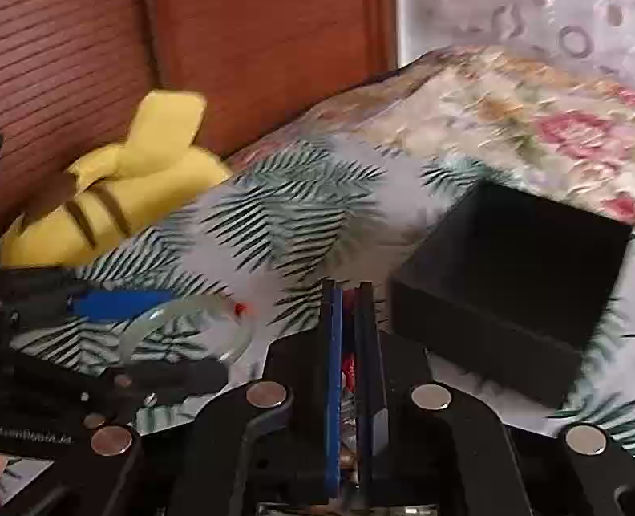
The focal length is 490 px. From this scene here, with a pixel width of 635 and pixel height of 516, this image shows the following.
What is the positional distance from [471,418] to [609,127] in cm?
126.9

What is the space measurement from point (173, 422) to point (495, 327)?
7.88 inches

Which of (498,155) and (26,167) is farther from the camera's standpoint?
(498,155)

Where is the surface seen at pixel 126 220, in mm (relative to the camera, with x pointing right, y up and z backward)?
(-277, 47, -679)

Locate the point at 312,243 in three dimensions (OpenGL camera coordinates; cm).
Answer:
(-0.4, 1.2, -41.5)

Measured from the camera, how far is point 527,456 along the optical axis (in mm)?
73

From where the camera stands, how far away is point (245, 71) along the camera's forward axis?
107.9 cm

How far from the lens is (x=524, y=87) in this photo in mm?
1249

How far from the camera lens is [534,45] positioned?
1.904 meters

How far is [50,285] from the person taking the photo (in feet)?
0.789

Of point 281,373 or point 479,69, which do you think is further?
point 479,69

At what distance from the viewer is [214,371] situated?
0.209 metres

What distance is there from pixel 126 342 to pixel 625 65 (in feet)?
7.072

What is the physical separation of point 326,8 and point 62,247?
945 mm

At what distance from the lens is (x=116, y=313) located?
0.254 m

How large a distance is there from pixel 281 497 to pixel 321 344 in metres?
0.036

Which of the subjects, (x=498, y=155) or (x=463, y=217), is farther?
(x=498, y=155)

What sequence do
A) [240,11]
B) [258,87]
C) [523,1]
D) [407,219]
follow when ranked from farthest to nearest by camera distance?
[523,1] > [258,87] > [240,11] > [407,219]

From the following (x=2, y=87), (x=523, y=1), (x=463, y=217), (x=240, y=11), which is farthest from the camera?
(x=523, y=1)

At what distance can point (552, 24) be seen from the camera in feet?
5.871

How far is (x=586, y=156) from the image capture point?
3.186 ft

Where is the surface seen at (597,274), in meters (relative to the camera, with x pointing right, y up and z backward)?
(0.199, -0.018, -0.314)

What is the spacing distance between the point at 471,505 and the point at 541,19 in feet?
7.395
